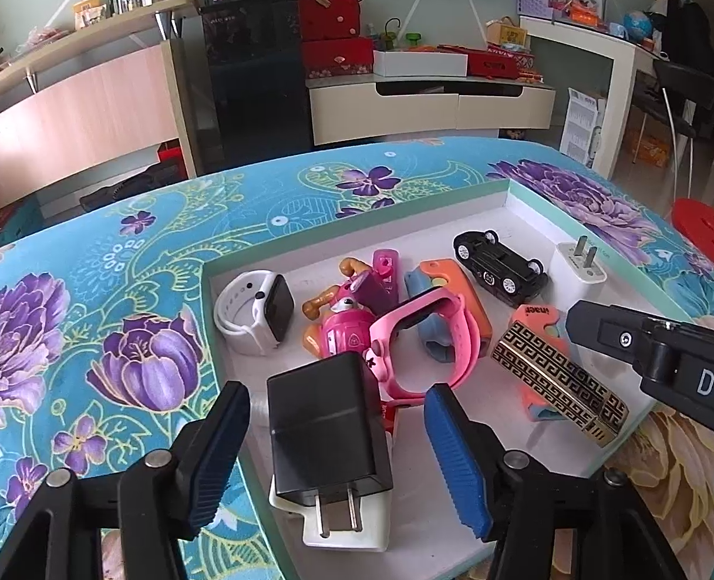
Of the white block at (348,527) and the surface at (174,134), the more distant from the viewpoint is the surface at (174,134).
The camera sees the pink toy at (342,330) at a depth of 0.176 meters.
The black charger at (327,425) sits 0.120 meters from the camera.
Comparing the surface at (376,289) and the surface at (568,530), the smaller distance from the camera belongs to the surface at (568,530).
In terms of distance to the camera, between the surface at (205,84) and the floral cloth at (51,324) the larger belongs to the surface at (205,84).
The surface at (539,122) is at a depth of 1.589 meters.
